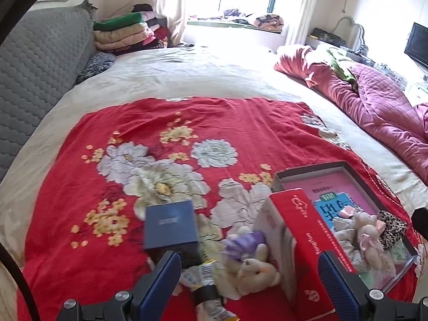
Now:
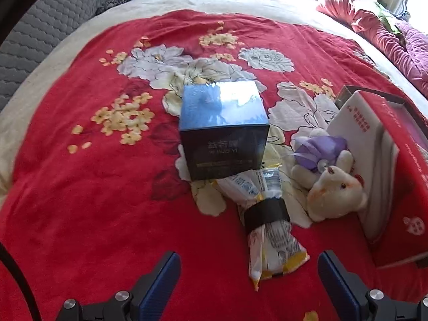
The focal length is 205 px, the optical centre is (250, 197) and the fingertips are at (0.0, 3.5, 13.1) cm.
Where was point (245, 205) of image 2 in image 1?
[191, 290]
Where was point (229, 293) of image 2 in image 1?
out of view
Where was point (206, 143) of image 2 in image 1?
[162, 251]
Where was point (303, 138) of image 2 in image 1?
[232, 236]
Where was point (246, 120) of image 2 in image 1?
[183, 240]
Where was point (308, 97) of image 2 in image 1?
[244, 191]
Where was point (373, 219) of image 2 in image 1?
[287, 290]
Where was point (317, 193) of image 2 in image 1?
[240, 278]
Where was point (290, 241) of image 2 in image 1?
[220, 312]
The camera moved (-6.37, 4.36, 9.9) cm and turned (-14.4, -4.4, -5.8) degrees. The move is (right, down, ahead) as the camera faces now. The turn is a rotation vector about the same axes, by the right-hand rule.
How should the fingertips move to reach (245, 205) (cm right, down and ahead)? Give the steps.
In image 1: (191, 290)
Lens distortion: too large to triangulate
Depth by eye ≈ 17.4 cm
Right of the camera = (x − centre x) × depth / focal length = (245 − 250) × 17.4 / 205 = -0.4 cm
Down from the camera = (y − centre y) × depth / focal length = (205 − 197) × 17.4 / 205 = 0.7 cm
Offset = (right, down, depth) − fingertips = (-0.4, 0.7, 17.4) − (0.0, 3.5, 13.1) = (-0.4, -2.8, 4.3) cm
Would the fingertips close on that exact spot? no
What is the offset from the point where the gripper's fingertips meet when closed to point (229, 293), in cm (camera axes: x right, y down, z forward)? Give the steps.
In image 1: out of view, so can't triangulate
Depth by eye ≈ 15.7 cm
Right of the camera ≈ -1.8 cm
Down from the camera ≈ 8.0 cm
Offset = (right, down, depth) − fingertips = (-1.8, 8.0, 15.7) − (0.0, 3.5, 13.1) = (-1.8, 4.5, 2.6) cm
Would the fingertips close on that exact spot? no
